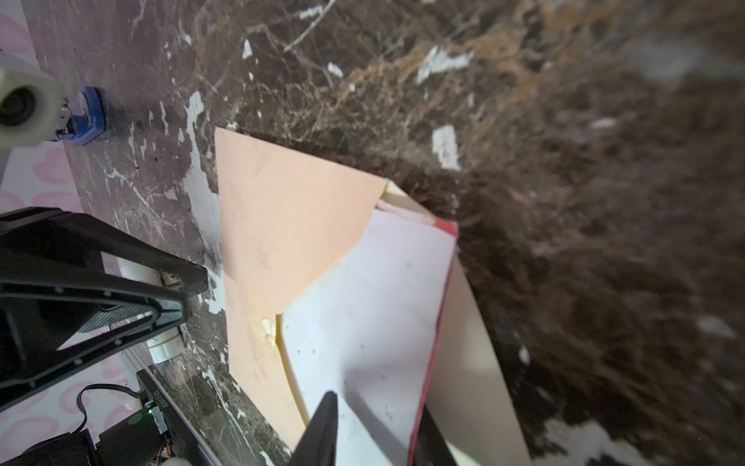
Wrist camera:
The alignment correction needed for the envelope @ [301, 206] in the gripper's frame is 1.0 in to the left and 1.9 in up.
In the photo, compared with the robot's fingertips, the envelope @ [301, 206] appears higher.
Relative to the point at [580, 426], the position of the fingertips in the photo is higher.
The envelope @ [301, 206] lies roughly 2.6 in from the fingertips.
